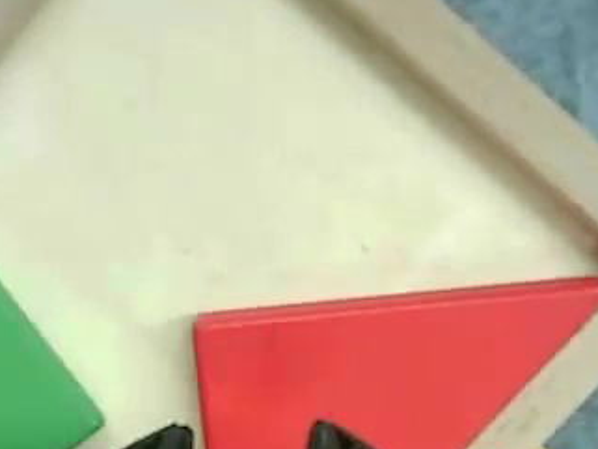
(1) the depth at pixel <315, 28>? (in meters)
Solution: 0.140 meters
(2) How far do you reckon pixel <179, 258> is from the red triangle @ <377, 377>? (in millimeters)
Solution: 39 millimeters
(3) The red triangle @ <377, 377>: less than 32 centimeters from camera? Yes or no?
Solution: Yes
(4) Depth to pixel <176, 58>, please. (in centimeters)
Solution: 14.0 centimeters
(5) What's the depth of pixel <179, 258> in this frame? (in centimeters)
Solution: 14.3 centimeters
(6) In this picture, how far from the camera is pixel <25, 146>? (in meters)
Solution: 0.141 meters
